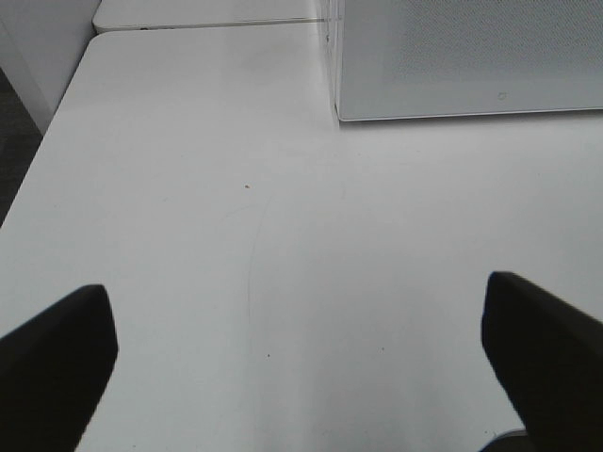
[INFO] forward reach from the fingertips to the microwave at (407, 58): 39.9 cm
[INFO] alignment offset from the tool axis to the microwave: right: 11.6 cm and up: 4.3 cm
